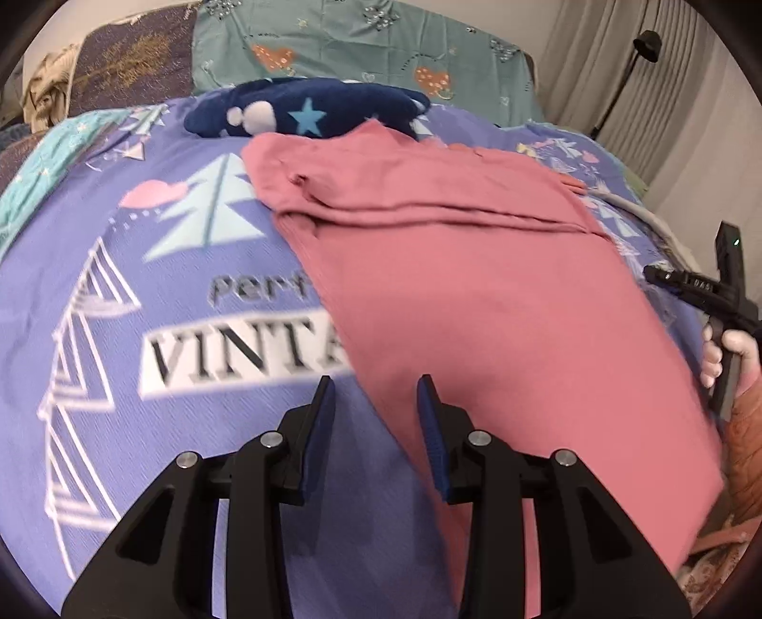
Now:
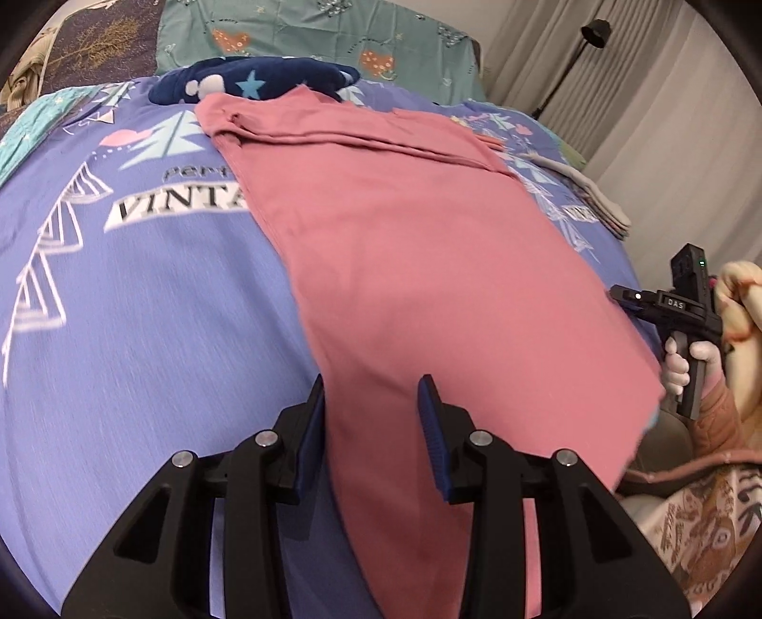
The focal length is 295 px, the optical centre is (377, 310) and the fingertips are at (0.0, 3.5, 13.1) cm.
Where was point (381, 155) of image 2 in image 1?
[490, 235]
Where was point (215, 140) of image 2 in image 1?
[278, 223]
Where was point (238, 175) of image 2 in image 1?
[325, 298]
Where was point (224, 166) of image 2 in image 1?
[299, 273]
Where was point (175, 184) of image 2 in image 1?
[230, 315]
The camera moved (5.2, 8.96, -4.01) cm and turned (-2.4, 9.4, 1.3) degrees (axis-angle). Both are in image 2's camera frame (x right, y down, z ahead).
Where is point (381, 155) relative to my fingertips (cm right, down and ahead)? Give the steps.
In image 1: (490, 235)
Lens distortion: too large to triangulate
Depth ≈ 27.6 cm
Right of the camera ≈ 0.4 cm
Down from the camera ≈ -16.2 cm
Offset = (right, down, depth) − fingertips = (0.4, -16.2, 27.6) − (0.0, 3.5, 13.1) = (0.4, -19.7, 14.5) cm
If I closed now, would that point be between the fingertips? no
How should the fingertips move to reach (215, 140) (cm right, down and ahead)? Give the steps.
In image 1: (278, 223)
Lens distortion: too large to triangulate
Depth ≈ 19.7 cm
Right of the camera ≈ -14.2 cm
Down from the camera ≈ -14.9 cm
Offset = (right, down, depth) − fingertips = (-14.2, -14.9, 19.7) − (0.0, 3.5, 13.1) = (-14.2, -18.4, 6.6) cm
If I closed now, would that point be between the fingertips? no
